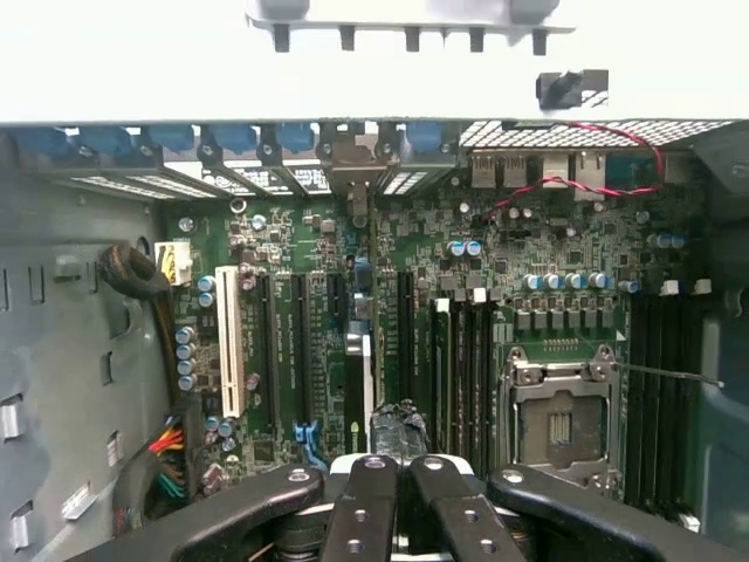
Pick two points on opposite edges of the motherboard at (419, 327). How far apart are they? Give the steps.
Real size ≈ 27.6 cm
Opposite edges: (175, 318), (631, 335)
Size in the image = √((631 − 175)² + (335 − 318)²) = 456 px
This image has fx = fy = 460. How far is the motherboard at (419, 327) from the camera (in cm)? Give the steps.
Depth = focal length × real size / size in the image = 460 × 27.6 / 456 = 27.8 cm
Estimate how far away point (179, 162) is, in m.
0.159
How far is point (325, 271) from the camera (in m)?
0.272
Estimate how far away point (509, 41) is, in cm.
28.2
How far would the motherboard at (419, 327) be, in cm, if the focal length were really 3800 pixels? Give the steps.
Depth = focal length × real size / size in the image = 3800 × 27.6 / 456 = 230.0 cm
